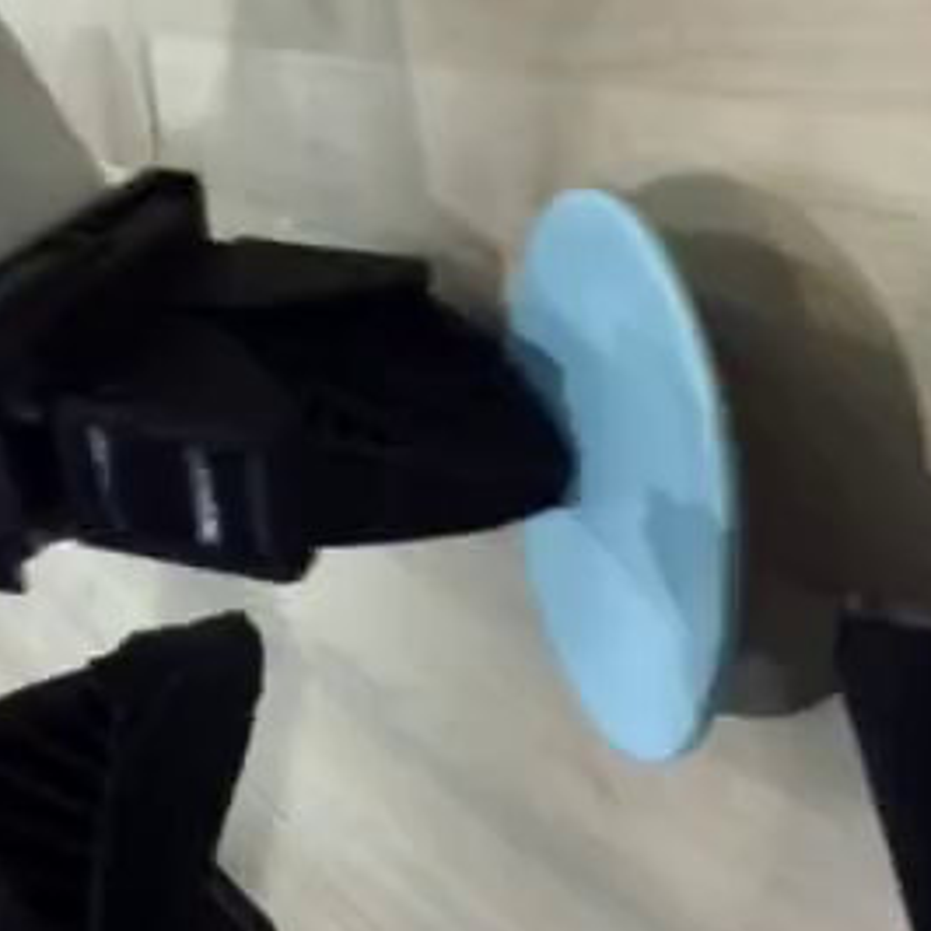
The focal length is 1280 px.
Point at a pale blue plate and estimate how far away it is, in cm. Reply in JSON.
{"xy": [631, 551], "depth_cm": 26.0}
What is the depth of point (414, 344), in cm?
29.3
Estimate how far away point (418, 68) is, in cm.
31.2
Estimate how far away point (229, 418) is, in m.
0.253
